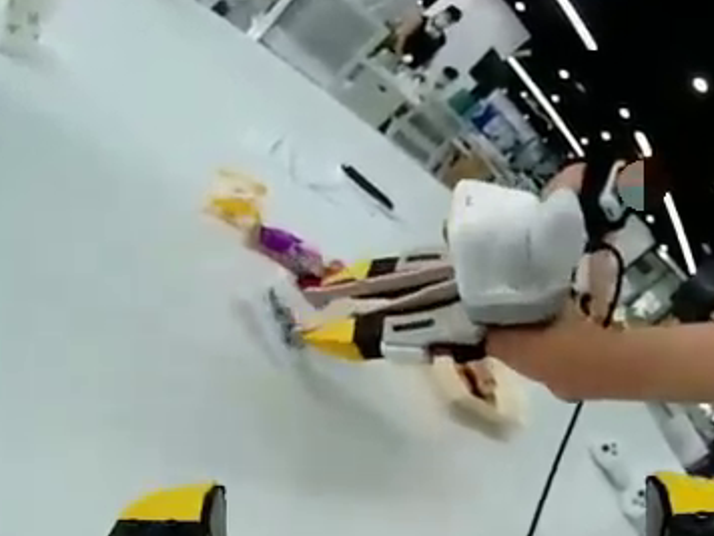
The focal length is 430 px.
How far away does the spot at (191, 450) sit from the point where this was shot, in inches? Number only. 8.7
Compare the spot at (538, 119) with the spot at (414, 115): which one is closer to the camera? spot at (414, 115)
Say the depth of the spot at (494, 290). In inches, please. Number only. 9.0
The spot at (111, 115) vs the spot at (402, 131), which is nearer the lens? spot at (111, 115)
